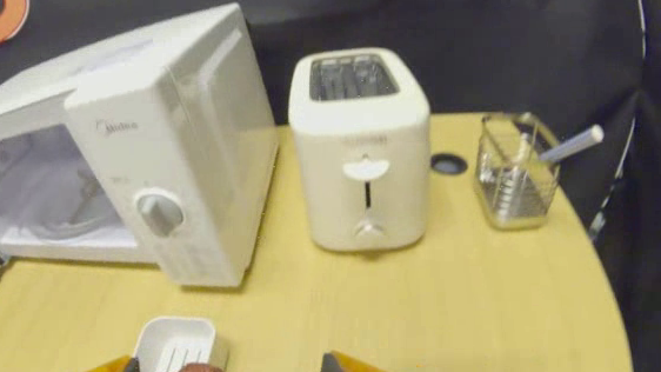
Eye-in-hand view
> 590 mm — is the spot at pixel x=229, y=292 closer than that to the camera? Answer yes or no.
Yes.
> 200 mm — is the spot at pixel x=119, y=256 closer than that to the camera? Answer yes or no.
No.
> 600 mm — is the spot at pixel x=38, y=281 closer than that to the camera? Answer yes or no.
Yes.
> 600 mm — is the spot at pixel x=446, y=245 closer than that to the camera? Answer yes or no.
Yes.
